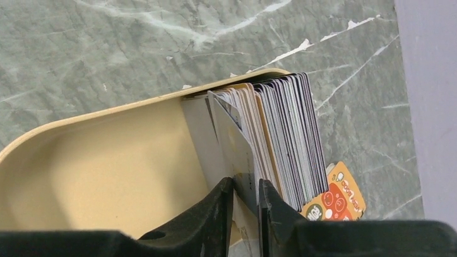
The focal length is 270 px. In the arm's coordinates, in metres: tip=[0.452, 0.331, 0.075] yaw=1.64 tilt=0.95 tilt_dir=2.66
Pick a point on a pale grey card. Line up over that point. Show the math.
Pale grey card: at (228, 148)
Going straight down, the gripper lands at: (204, 170)
Gap right in the image ≈ -0.010 m (as if seen from straight overhead; perspective puts the point's pixel right of the landing spot)
Gap up in the image ≈ 0.020 m
Image right, in the arm's axes = (cos(yaw), sin(yaw)) = (cos(1.64), sin(1.64)) = (-0.069, 0.998)
Image up, in the arm's axes = (-sin(yaw), cos(yaw)) = (-0.998, -0.069)
Move = gap right × image right + gap up × image up = -0.010 × (-0.069, 0.998) + 0.020 × (-0.998, -0.069) = (-0.019, -0.011) m
Target = tip + move = (0.452, 0.331) + (-0.019, -0.011) = (0.433, 0.320) m
Distance to move = √((-0.019)² + (-0.011)²) = 0.022 m
Lined up already (within 0.02 m)? 0.022 ≥ 0.02, so no
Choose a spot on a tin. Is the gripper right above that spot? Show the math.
Tin: at (110, 164)
Going straight down, the gripper lands at: (204, 170)
Gap right in the image ≈ -0.058 m
Gap up in the image ≈ 0.008 m
Image right, in the arm's axes = (cos(yaw), sin(yaw)) = (cos(1.64), sin(1.64)) = (-0.069, 0.998)
Image up, in the arm's axes = (-sin(yaw), cos(yaw)) = (-0.998, -0.069)
Move = gap right × image right + gap up × image up = -0.058 × (-0.069, 0.998) + 0.008 × (-0.998, -0.069) = (-0.004, -0.058) m
Target = tip + move = (0.452, 0.331) + (-0.004, -0.058) = (0.448, 0.273) m
Distance to move = √((-0.004)² + (-0.058)²) = 0.058 m
Lined up (within 0.02 m)? 0.058 ≥ 0.02, so no
